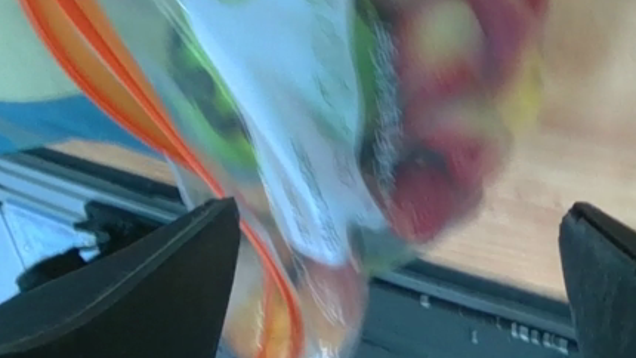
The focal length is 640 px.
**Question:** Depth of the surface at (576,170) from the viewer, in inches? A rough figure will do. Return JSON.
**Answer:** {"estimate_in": 14}

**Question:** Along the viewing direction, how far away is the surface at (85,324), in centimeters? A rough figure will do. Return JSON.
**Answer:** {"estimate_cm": 8}

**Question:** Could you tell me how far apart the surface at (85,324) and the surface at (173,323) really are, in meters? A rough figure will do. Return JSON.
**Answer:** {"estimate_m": 0.03}

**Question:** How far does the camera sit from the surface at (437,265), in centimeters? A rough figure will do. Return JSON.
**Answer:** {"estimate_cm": 47}

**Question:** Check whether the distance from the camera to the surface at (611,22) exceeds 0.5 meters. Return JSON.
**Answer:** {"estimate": false}

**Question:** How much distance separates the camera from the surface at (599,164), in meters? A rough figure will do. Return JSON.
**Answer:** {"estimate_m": 0.35}

